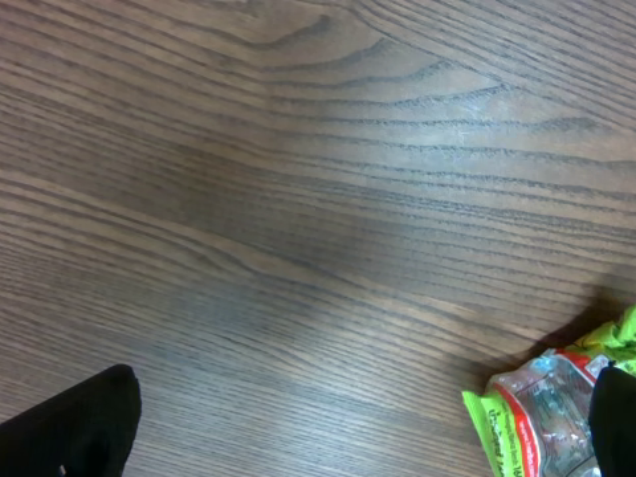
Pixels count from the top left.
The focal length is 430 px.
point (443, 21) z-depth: 20.4 centimeters
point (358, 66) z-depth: 21.1 centimeters
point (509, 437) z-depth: 20.8 centimeters
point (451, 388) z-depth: 24.9 centimeters
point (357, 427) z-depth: 25.7 centimeters
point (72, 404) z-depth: 7.8 centimeters
